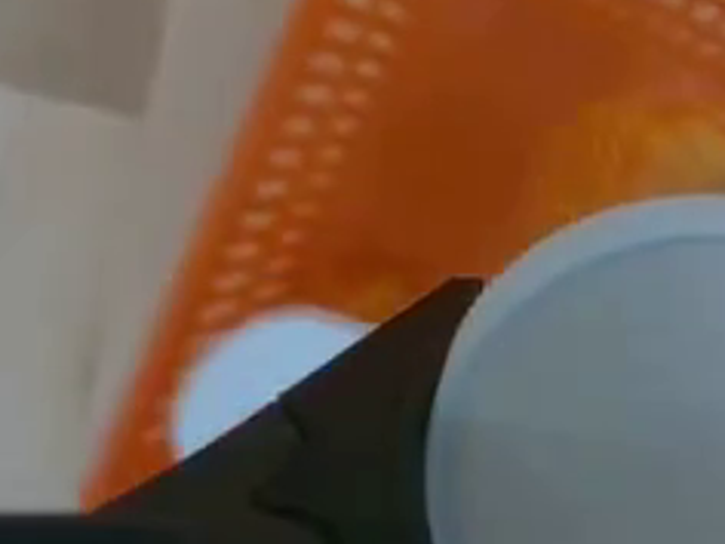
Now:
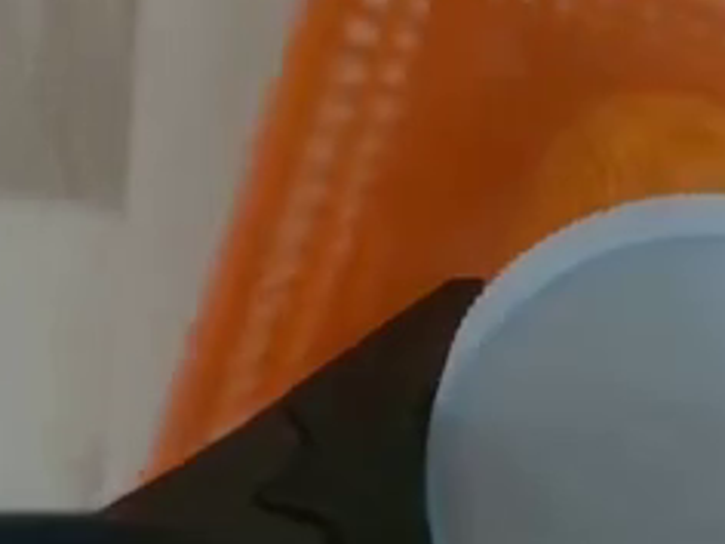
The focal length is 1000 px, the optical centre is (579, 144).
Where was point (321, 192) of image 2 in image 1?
[324, 101]
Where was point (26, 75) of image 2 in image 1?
out of view
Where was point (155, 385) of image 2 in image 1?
[156, 274]
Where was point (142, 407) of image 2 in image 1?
[143, 293]
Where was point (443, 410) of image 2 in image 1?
on the gripper
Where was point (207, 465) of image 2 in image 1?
on the gripper
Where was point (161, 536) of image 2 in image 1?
on the gripper
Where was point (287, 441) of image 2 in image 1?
on the gripper
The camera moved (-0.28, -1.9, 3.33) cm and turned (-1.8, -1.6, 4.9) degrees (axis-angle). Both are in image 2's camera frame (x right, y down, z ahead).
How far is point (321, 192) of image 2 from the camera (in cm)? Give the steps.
Same point in image 1: (324, 101)
Lens distortion: small
Without the rotation = (324, 101) rotated by (1.8, 1.6, -4.9) degrees = (349, 91)
Shift in y = 91 - 192 = -101 px
Pixels from centre = 91 - 144 = -53 px
Depth = (focal length * move down - pixels from centre * move ahead) / shift = (1000 * (-1.9) - (-53) * 3.33) / (-101) = (-1900 - (-176.49)) / (-101) = -1723.51 / (-101) = 17.1 cm
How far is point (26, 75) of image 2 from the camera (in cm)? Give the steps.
Same point in image 1: out of view, so can't triangulate
Estimated depth: about 20.5 cm
